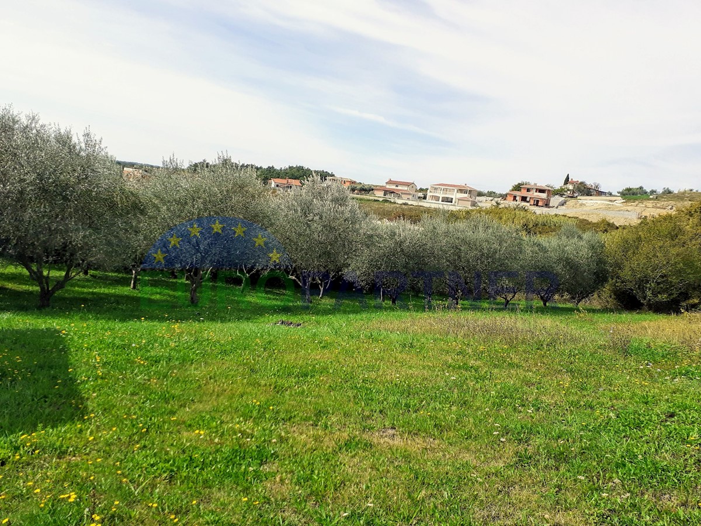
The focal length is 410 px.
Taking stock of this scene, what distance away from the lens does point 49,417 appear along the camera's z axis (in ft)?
22.6

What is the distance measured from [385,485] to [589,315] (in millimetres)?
26349

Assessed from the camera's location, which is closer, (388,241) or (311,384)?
(311,384)

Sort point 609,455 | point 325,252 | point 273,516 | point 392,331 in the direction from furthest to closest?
1. point 325,252
2. point 392,331
3. point 609,455
4. point 273,516

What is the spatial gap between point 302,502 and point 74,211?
673 inches

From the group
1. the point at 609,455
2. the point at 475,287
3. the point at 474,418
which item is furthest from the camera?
the point at 475,287

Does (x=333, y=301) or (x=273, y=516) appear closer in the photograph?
(x=273, y=516)

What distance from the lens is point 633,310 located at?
33.9m

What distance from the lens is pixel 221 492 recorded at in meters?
5.47

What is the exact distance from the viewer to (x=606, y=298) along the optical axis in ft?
121

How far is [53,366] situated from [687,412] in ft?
43.7

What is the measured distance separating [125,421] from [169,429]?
0.77 m

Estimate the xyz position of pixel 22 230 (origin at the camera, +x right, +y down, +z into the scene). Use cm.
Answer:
(-1242, -123, 1548)

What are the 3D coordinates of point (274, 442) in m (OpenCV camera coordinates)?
(-1.27, 2.99, 6.82)

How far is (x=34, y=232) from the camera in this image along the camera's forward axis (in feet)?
51.7

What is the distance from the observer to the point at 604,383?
10.5 meters

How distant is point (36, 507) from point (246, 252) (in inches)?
786

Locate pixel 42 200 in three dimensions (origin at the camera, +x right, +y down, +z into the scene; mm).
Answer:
(-12370, -2526, 16438)

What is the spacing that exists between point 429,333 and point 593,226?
189ft

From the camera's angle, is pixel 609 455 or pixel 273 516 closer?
pixel 273 516

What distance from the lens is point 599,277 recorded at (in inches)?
1373

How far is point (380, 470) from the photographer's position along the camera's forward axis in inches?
246

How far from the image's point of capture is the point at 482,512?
5410 mm
